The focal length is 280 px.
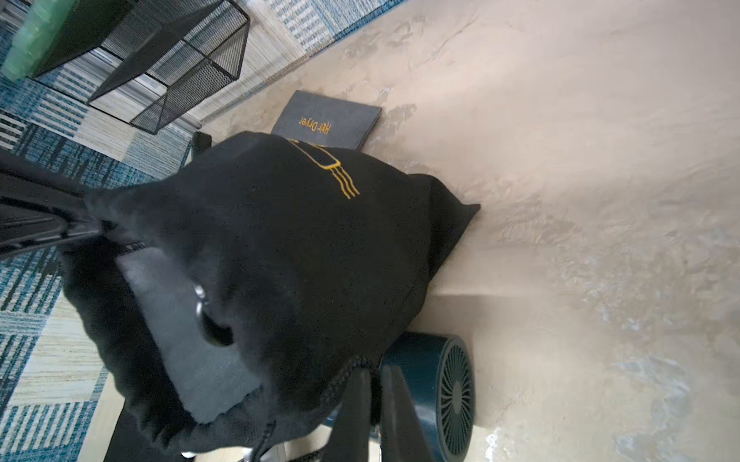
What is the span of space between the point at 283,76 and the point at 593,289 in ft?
1.901

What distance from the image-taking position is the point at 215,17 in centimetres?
49.6

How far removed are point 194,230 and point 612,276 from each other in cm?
23.9

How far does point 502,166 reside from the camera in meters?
0.248

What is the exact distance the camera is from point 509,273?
219mm

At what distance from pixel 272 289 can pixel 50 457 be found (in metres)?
0.826

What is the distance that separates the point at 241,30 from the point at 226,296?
559 mm

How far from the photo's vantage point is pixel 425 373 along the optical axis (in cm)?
16.7

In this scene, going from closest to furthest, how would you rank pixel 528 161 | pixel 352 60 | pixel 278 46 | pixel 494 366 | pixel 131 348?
pixel 131 348 < pixel 494 366 < pixel 528 161 < pixel 352 60 < pixel 278 46

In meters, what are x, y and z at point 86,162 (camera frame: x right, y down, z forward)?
(-0.616, -0.138, 0.625)

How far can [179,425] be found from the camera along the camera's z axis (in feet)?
0.523

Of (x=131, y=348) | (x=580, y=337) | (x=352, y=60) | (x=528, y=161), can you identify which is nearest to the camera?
(x=131, y=348)

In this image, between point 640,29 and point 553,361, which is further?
point 640,29

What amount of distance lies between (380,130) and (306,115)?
0.156 metres

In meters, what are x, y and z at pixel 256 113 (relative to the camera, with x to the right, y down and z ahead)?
(-0.227, -0.221, 0.569)

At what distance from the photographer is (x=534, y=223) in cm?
22.0

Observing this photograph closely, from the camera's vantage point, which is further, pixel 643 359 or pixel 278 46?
pixel 278 46

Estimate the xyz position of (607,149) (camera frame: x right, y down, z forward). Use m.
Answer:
(0.178, -0.057, 0.207)

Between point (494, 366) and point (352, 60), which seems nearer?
point (494, 366)

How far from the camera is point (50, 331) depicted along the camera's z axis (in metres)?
0.570

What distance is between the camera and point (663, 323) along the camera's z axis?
164 mm

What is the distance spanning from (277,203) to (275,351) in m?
0.057

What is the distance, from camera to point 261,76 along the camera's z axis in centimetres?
60.6
